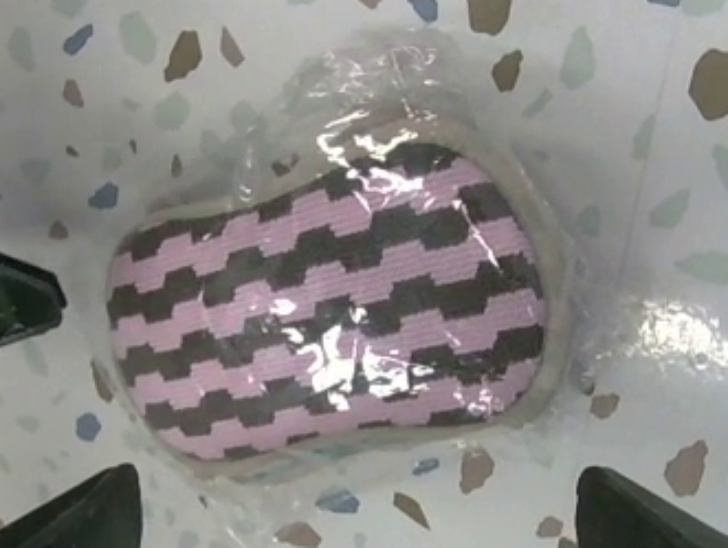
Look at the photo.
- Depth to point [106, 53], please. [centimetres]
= 32.9
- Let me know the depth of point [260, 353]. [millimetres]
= 262
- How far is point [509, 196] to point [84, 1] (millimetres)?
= 187
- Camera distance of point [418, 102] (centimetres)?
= 28.7
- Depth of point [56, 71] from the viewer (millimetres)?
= 339
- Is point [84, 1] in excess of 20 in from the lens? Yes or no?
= no
